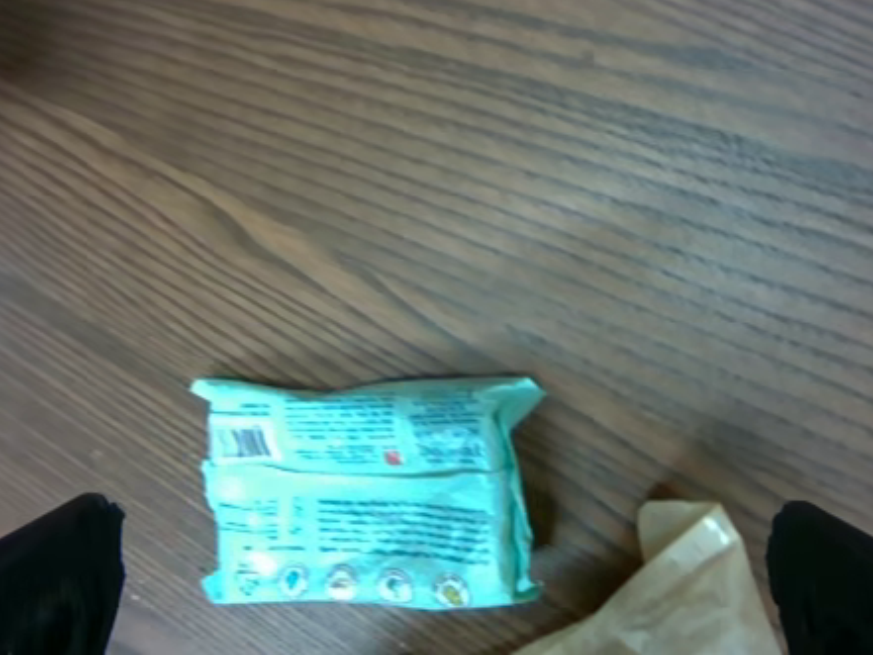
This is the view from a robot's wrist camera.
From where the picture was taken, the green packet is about 21.1 cm away.
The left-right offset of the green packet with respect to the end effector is 3.3 cm left.
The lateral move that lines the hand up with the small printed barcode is 7.7 cm left.
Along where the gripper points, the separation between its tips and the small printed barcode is 11.0 cm.
